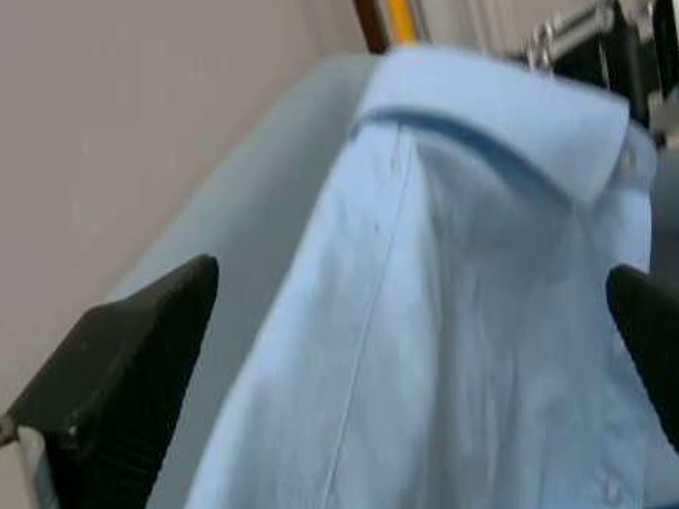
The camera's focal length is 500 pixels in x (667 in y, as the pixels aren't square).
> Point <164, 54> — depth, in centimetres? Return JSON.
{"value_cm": 73.4}
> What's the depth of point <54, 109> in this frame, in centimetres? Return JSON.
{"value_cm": 60.6}
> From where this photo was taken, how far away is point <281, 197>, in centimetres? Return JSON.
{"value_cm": 75.7}
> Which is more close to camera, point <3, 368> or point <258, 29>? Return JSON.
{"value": "point <3, 368>"}
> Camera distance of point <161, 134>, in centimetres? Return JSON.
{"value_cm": 72.3}
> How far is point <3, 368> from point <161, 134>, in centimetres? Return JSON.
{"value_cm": 30.2}
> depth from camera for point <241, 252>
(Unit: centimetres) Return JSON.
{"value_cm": 69.4}
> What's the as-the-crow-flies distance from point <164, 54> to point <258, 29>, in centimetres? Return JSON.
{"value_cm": 20.8}
